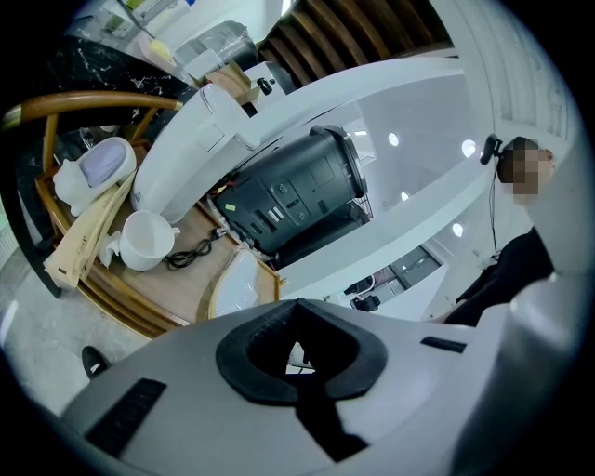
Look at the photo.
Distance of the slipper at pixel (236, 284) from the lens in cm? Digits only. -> 34.9
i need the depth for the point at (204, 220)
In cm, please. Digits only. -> 35.9
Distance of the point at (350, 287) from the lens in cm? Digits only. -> 131.0
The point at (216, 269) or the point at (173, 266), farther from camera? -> point at (216, 269)
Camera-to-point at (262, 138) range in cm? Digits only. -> 61.9
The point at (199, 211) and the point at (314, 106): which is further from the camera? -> point at (314, 106)
